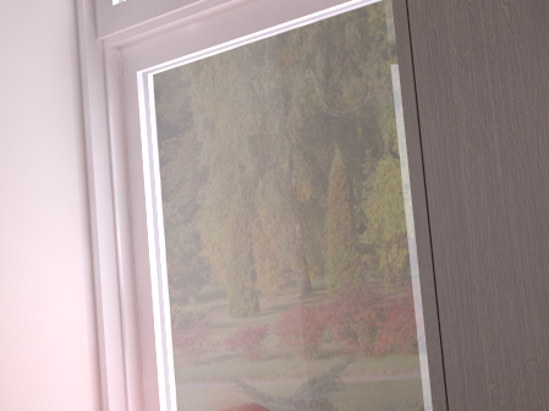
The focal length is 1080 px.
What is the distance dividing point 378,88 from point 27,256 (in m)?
0.97

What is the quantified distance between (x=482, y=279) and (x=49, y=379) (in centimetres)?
157

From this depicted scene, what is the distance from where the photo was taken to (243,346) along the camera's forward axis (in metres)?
2.65

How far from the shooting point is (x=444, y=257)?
1.45 m

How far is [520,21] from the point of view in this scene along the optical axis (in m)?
1.38

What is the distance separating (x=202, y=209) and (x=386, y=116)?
1.98 feet

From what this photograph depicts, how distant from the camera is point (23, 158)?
8.98 feet

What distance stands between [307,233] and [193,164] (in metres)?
0.42

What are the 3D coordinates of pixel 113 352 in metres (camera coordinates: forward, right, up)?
(2.82, -0.42, -0.38)

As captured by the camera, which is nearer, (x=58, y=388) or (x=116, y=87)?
(x=58, y=388)

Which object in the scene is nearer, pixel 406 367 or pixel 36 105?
pixel 406 367

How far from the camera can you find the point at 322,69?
252 cm

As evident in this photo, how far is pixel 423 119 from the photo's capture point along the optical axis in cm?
148

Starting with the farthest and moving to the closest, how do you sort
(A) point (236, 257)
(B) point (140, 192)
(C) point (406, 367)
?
(B) point (140, 192), (A) point (236, 257), (C) point (406, 367)

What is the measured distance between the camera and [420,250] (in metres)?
1.47

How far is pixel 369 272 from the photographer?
241 cm

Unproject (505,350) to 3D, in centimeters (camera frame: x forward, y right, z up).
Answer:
(138, 30, -18)

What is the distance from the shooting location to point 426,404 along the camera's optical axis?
2.30 metres

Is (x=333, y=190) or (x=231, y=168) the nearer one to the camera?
(x=333, y=190)

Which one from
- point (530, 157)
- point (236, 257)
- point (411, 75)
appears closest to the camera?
point (530, 157)

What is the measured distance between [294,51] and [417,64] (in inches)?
44.0

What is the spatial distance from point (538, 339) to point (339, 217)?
115 cm

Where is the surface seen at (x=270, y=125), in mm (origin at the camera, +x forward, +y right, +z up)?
(2620, -9, 193)
